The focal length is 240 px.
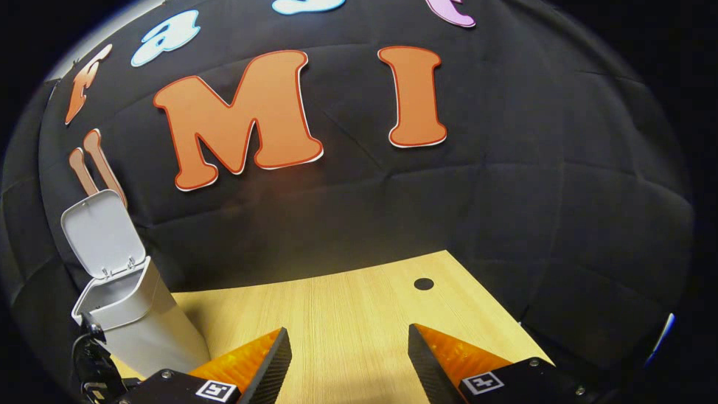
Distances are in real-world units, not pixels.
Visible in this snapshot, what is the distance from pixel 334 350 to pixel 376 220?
1.241 ft

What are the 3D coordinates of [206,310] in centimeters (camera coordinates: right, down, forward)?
(-44.9, 35.1, 52.9)

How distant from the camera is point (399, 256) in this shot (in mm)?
695

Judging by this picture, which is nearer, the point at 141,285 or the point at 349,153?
the point at 141,285

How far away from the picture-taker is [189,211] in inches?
19.38

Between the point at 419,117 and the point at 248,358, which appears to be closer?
the point at 248,358

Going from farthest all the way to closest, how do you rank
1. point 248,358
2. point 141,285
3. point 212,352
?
point 212,352, point 141,285, point 248,358

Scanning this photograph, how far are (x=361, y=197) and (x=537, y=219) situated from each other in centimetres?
67.6

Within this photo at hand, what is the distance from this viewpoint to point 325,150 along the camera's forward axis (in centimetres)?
52.4

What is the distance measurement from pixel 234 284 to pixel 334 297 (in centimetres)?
31.7

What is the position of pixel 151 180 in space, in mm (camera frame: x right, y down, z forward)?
(-518, -82, 432)

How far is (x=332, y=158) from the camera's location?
53.5 cm

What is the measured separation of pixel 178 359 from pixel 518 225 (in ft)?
3.430

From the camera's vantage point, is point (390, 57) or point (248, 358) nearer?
point (248, 358)

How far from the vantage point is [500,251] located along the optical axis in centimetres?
73.3

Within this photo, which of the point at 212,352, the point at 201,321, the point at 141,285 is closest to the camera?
the point at 141,285

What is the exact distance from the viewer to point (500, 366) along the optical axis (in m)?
0.072

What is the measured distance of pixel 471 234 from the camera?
2.379ft

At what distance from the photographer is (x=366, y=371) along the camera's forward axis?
1.106 ft

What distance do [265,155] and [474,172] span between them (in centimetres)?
55.8

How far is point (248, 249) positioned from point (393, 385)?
1.676 ft

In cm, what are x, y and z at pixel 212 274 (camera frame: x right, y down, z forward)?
(-43.3, 23.5, 57.9)

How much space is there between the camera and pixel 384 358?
1.194 ft
